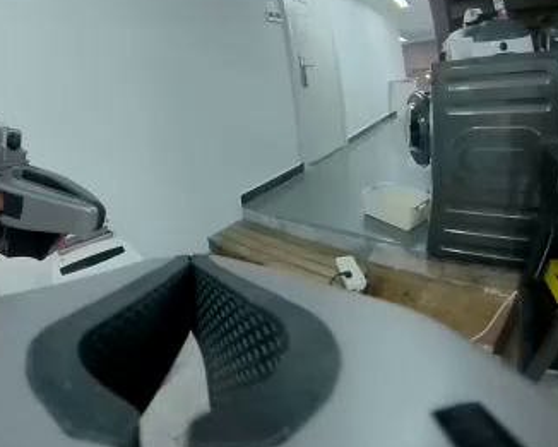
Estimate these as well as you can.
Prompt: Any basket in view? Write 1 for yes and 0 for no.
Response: 1

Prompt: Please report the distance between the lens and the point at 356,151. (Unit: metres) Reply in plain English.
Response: Close to 3.1 meters.

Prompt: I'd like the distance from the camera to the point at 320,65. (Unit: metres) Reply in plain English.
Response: Its depth is about 2.6 meters.

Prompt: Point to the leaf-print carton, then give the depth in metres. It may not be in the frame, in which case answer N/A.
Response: N/A

